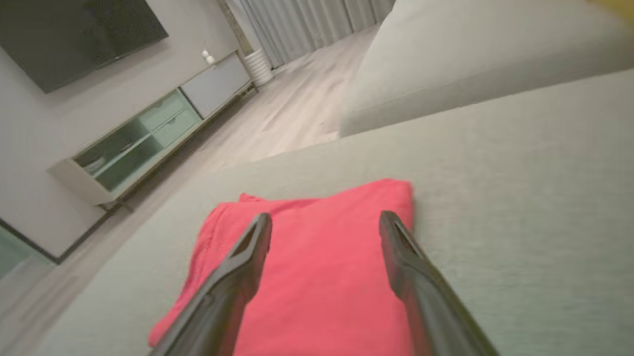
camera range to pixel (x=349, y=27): 356 cm
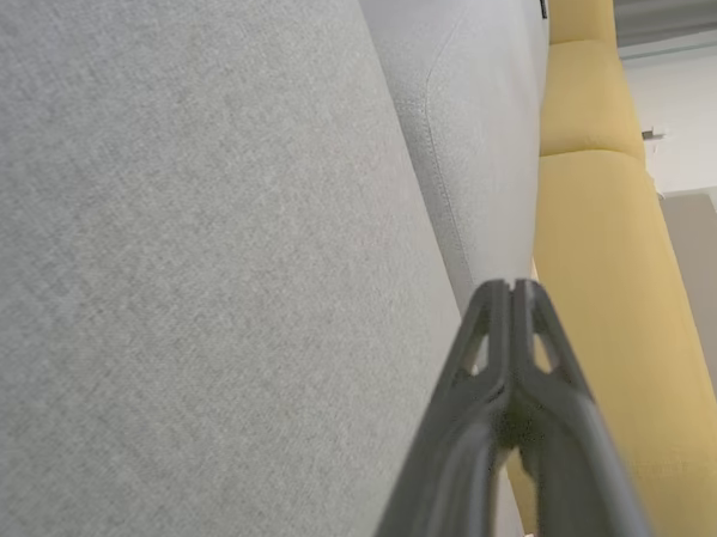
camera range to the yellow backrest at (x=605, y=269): 118 cm
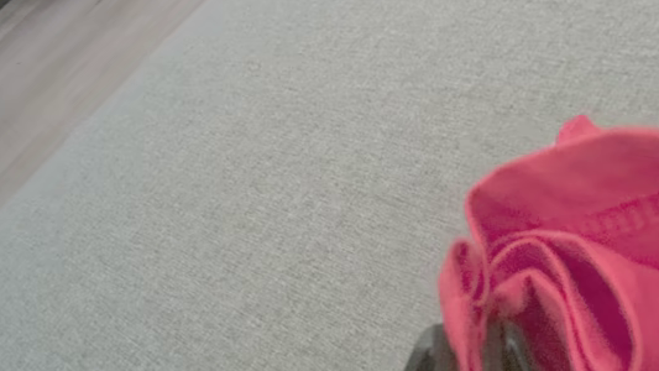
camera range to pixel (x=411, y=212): 24 cm
